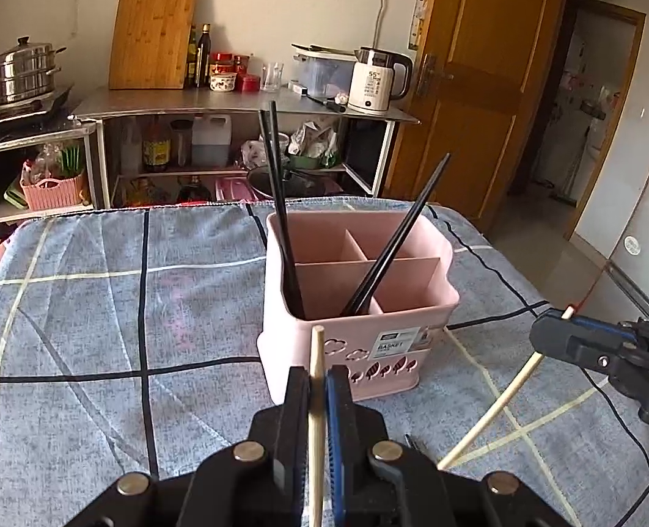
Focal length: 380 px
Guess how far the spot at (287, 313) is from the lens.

About 0.249 meters.

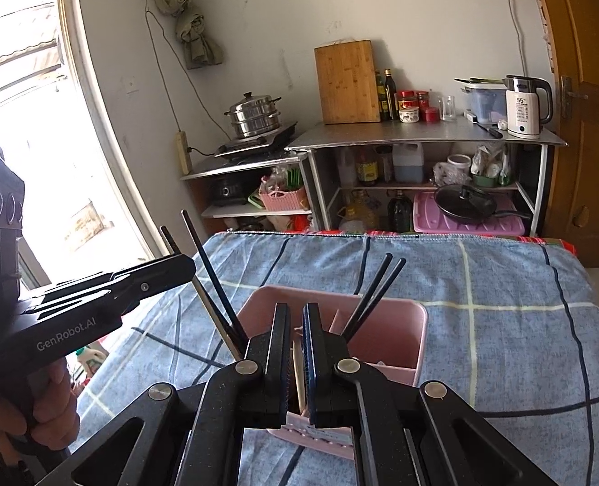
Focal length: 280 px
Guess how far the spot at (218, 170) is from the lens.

About 1.281 meters.

